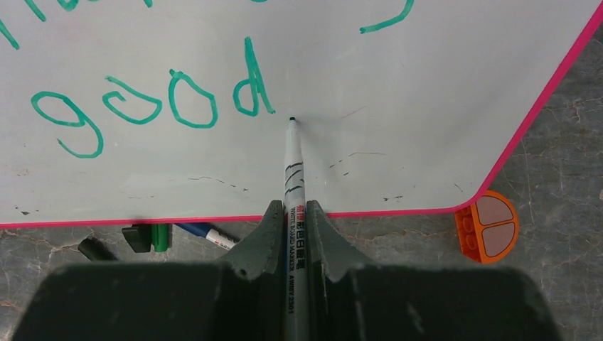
The Euclidean distance from pixel column 244, row 89 to the marker at column 294, row 170 measures 5.5 cm.
Between the marker at column 294, row 170 and pixel column 71, row 163, the object deeper in the scene is pixel column 71, row 163.
Straight-line distance, pixel column 71, row 163 to pixel column 545, row 82: 29.4 cm.
From the look of it, pixel column 472, row 118 is 18.4 cm from the camera.
Of the pair pixel column 24, row 211 and pixel column 545, row 82, the one farther out is pixel column 24, row 211.
Measured from the camera, pixel column 244, row 89 is 16.5 cm away.
The 3D distance between pixel column 548, row 145 and pixel column 37, row 24 comes to 38.6 cm.
Along the camera's viewing axis, pixel column 37, row 24 is 13.9 cm out.
